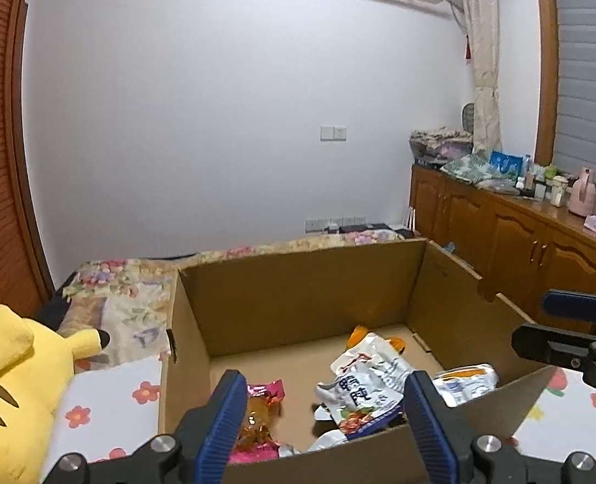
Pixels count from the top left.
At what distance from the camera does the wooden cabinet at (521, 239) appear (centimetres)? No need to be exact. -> 135 centimetres
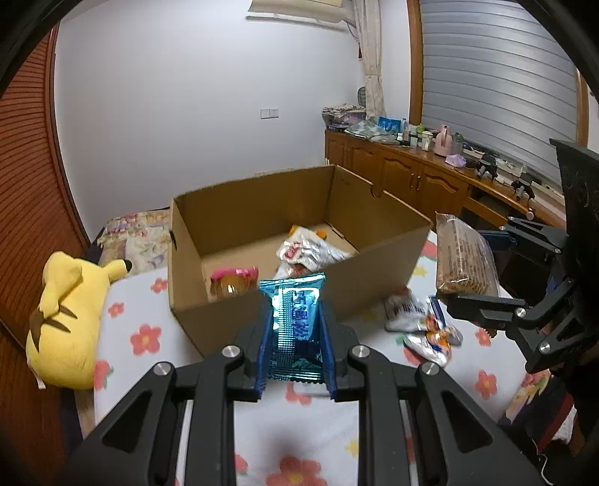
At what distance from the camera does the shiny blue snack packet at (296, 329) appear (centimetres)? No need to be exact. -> 11 centimetres
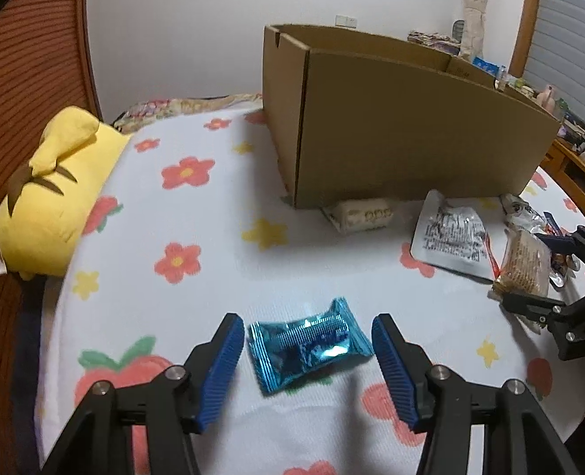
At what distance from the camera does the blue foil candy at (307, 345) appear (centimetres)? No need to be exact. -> 13 centimetres
